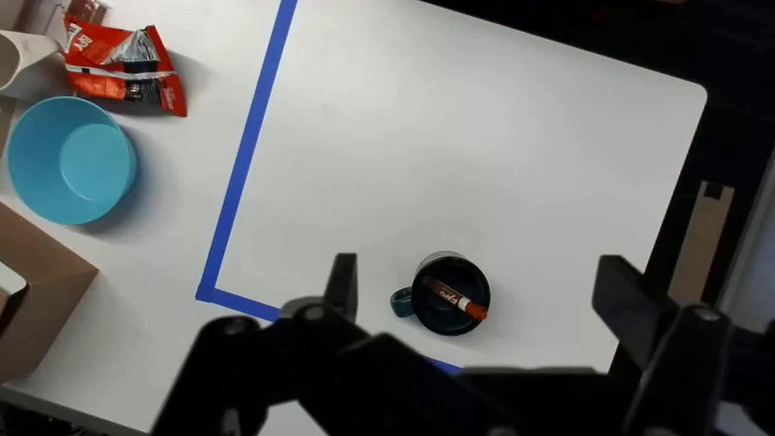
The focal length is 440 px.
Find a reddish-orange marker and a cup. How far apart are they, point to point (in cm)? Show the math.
Reddish-orange marker: at (477, 312), depth ≈ 56.1 cm
Cup: at (33, 74), depth ≈ 59.6 cm
Difference in the image plane ≈ 66.5 cm
Depth difference = 59.6 - 56.1 = 3.5 cm
Straight-line distance = √(difference in the image plane² + depth difference²) = √(66.5² + 3.5²) = 66.6 cm
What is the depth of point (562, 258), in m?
0.655
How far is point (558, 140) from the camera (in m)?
0.641
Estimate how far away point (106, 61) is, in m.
0.619
